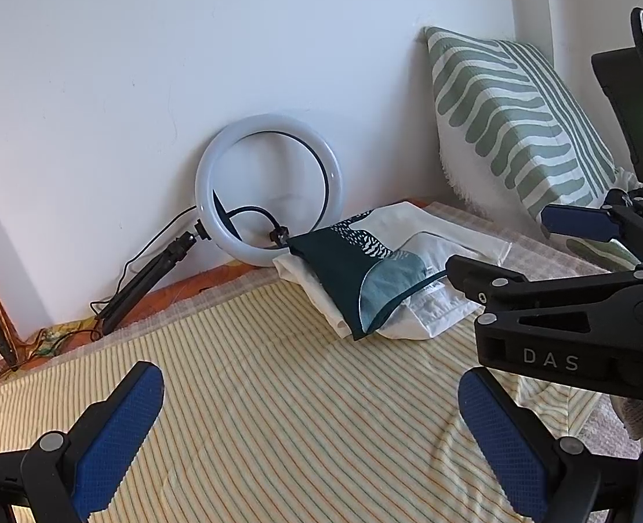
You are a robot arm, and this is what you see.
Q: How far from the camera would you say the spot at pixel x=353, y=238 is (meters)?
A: It's roughly 0.501 meters from the lens.
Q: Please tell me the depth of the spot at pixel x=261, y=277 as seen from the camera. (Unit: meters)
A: Looks like 0.553 meters.
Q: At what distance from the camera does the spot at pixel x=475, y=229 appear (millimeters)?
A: Depth: 660 millimeters.
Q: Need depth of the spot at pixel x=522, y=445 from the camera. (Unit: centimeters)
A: Somewhere near 6.6 centimeters.
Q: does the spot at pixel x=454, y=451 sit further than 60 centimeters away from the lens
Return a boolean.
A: false
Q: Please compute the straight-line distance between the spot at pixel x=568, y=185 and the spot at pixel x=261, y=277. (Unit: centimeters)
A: roughly 67.5 centimeters
